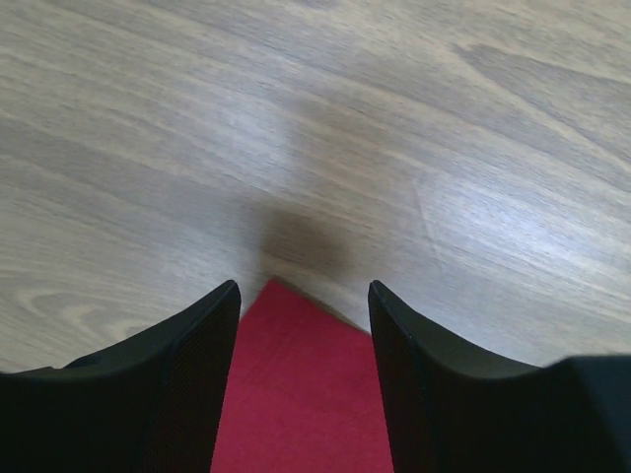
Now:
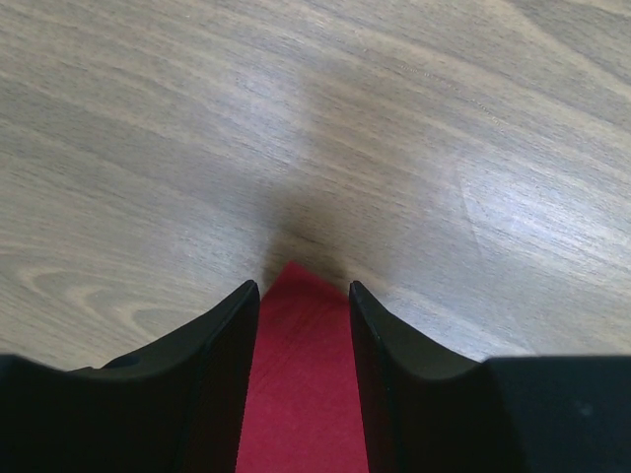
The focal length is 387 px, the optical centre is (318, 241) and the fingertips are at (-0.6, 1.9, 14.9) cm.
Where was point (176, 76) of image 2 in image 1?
[166, 116]
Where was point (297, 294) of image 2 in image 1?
[277, 309]
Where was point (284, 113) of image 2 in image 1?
[263, 147]
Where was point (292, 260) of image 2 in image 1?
[272, 278]
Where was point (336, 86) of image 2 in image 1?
[308, 123]
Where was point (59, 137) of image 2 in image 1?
[59, 170]
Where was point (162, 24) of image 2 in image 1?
[153, 71]
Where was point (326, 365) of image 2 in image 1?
[307, 374]
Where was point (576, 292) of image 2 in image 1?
[528, 301]
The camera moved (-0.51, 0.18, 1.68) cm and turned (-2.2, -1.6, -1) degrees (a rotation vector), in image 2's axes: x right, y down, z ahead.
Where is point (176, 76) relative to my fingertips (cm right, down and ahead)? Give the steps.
Match in image 1: (166, 116)
Lens distortion: small
Corrected for the turn = (166, 116) rotated by (2.2, 1.6, 1) degrees = (179, 98)
Disparity in y = 98 − 76 = 22 px
Pixels from centre = 98 − 241 = -143 px
Depth = (focal length × move down − pixels from centre × move ahead) / disparity = (387 × 0.18 − (-143) × 1.68) / 22 = (69.66 − (-240.24)) / 22 = 309.9 / 22 = 14.1 cm
Right of the camera = (x − centre x) × depth / focal length = (176 − 318) × 14.1 / 387 = -5.2 cm
Down from the camera = (y − centre y) × depth / focal length = (76 − 241) × 14.1 / 387 = -6.0 cm
From the fingertips = (right, down, depth) − fingertips = (-5.2, -6.0, 14.1) − (-0.6, 1.9, 14.9) = (-4.6, -7.9, -0.8) cm
Would the fingertips close on that exact spot? no
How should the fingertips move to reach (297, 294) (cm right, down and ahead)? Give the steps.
Match in image 1: (277, 309)
Lens distortion: small, but there's too little parallax to triangulate reliably
Depth ≈ 16.0 cm
Right of the camera = (x − centre x) × depth / focal length = (297 − 318) × 16.0 / 387 = -0.9 cm
Down from the camera = (y − centre y) × depth / focal length = (294 − 241) × 16.0 / 387 = 2.2 cm
From the fingertips = (right, down, depth) − fingertips = (-0.9, 2.2, 16.0) − (-0.6, 1.9, 14.9) = (-0.3, 0.3, 1.1) cm
Would the fingertips close on that exact spot? maybe
